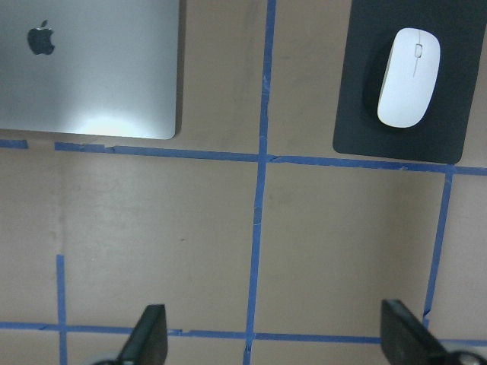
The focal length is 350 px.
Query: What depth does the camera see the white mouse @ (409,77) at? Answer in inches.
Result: 15.7 in
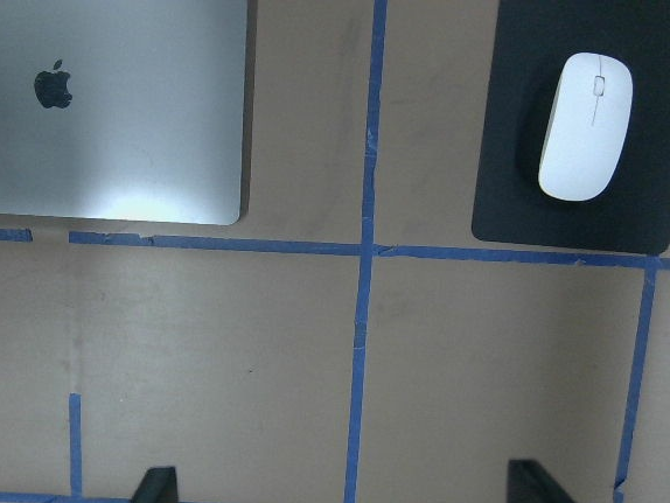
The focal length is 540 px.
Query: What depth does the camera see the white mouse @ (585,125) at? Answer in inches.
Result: 16.2 in
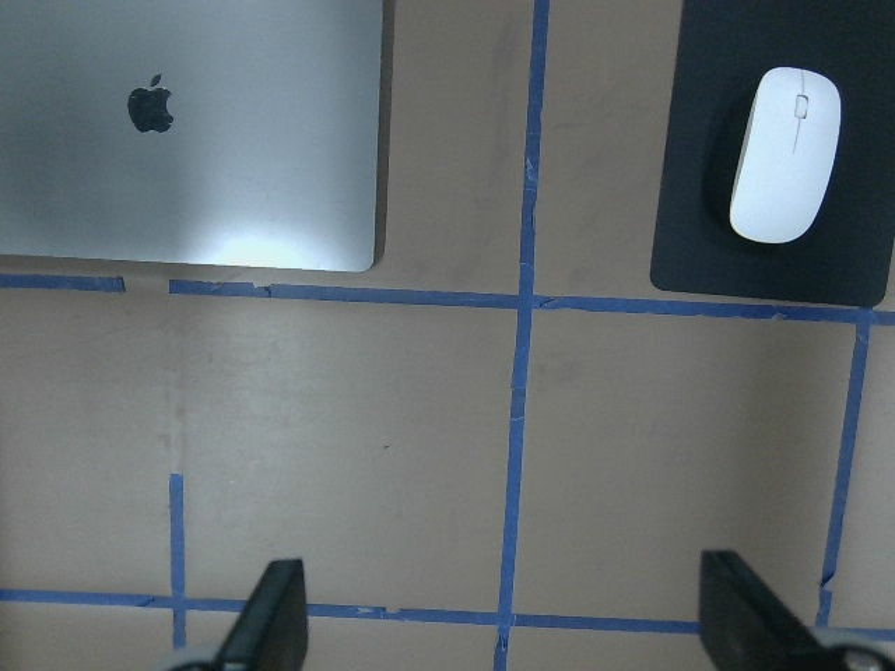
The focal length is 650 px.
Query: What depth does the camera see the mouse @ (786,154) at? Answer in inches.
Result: 16.3 in
